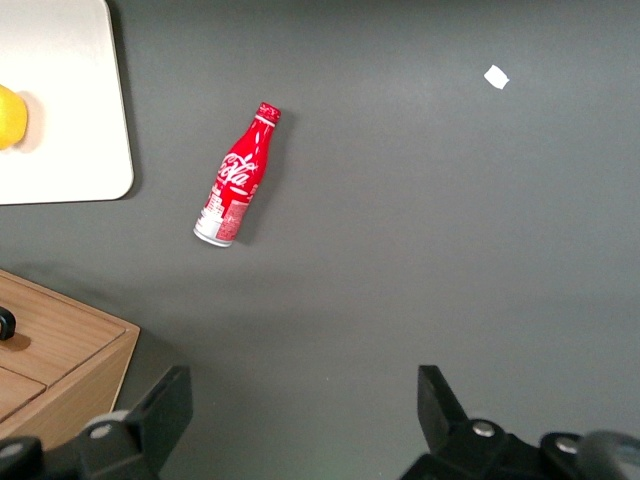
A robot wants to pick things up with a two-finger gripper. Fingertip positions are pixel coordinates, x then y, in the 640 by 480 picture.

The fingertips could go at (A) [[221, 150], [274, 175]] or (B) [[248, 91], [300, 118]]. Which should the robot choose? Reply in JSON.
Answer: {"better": "A", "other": "off_balance"}

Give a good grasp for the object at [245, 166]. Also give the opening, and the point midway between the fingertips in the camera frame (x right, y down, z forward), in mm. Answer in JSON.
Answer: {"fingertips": [[218, 162], [267, 187]], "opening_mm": 71, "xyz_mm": [-104, -84, 493]}

